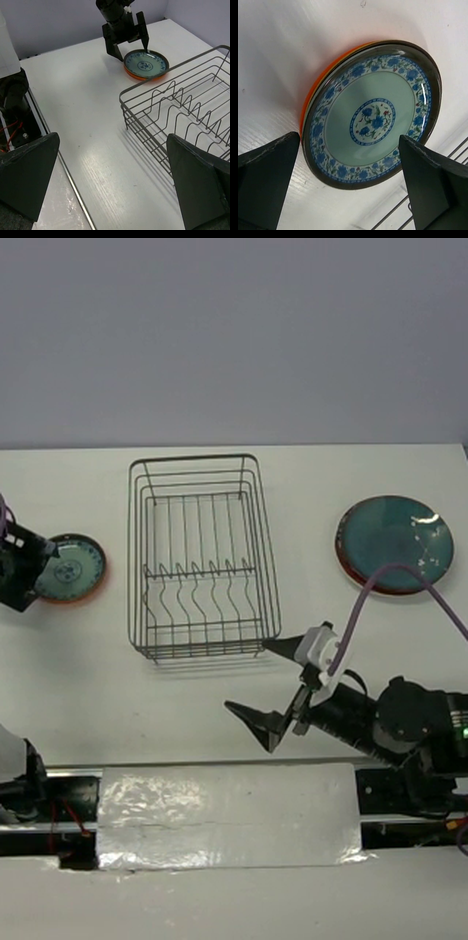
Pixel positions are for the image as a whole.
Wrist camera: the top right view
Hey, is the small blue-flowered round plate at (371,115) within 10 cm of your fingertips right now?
yes
